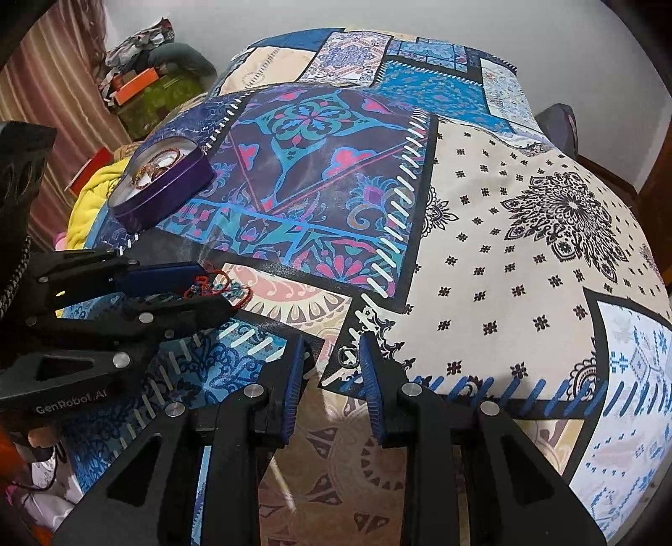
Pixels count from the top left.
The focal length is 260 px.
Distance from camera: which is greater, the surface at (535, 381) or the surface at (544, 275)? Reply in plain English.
Probably the surface at (544, 275).
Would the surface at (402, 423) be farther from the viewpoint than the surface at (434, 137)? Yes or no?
No
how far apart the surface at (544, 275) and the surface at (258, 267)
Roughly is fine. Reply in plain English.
It comes to 15 cm.
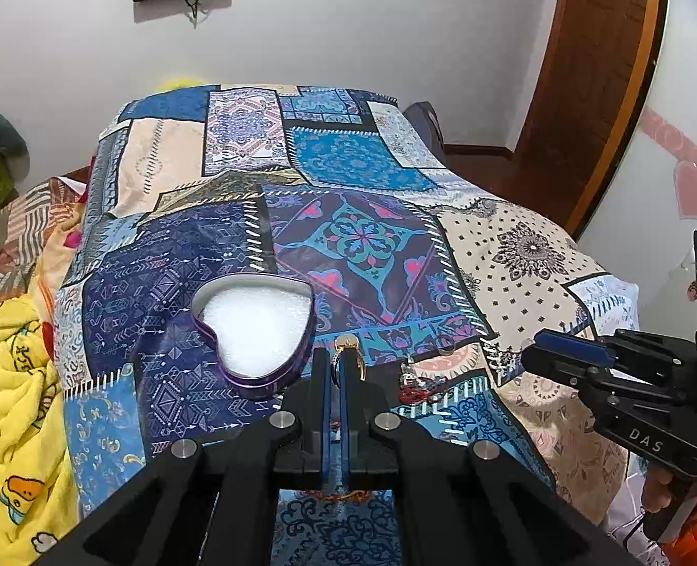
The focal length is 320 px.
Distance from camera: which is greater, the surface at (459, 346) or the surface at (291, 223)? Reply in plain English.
Probably the surface at (291, 223).
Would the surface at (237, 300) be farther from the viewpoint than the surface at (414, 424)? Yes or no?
Yes
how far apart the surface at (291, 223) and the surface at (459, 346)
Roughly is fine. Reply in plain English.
It comes to 21 cm.
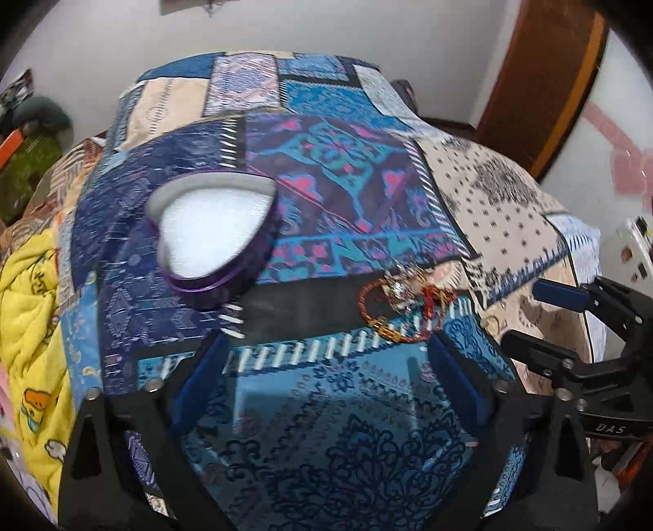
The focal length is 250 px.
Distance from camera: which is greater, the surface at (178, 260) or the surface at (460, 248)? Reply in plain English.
Probably the surface at (460, 248).
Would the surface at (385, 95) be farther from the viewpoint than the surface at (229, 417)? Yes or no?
Yes
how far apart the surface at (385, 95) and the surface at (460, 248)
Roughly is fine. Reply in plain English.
It comes to 57 cm.
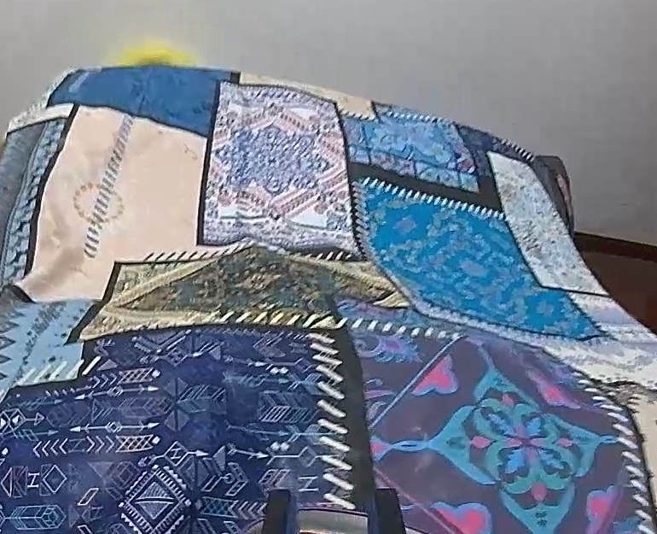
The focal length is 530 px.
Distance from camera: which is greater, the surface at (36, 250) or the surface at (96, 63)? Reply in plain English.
Probably the surface at (96, 63).
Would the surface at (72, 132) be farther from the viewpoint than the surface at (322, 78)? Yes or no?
No
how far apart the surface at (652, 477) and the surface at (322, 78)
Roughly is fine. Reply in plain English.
It comes to 131 cm.
